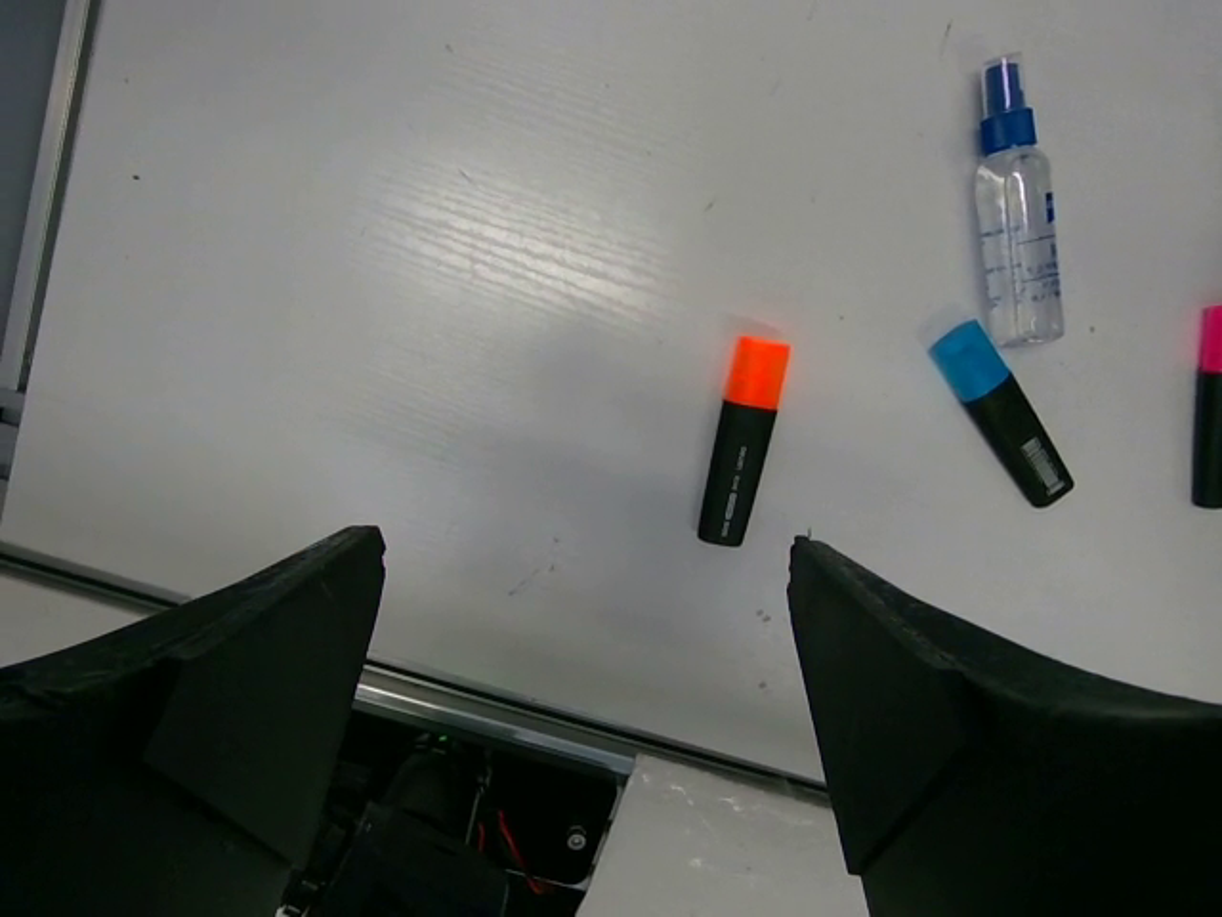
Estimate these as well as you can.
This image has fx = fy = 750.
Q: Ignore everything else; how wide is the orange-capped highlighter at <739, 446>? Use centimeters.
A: Roughly 2.7cm.
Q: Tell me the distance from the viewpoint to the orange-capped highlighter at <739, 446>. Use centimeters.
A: Roughly 37.1cm.
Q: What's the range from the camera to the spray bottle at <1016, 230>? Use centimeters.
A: Roughly 34.5cm.
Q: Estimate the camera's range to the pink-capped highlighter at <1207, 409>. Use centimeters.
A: Roughly 38.2cm.
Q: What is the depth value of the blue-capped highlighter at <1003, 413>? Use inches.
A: Roughly 14.7in.
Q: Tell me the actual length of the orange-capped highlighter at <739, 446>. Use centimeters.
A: Roughly 10.5cm.
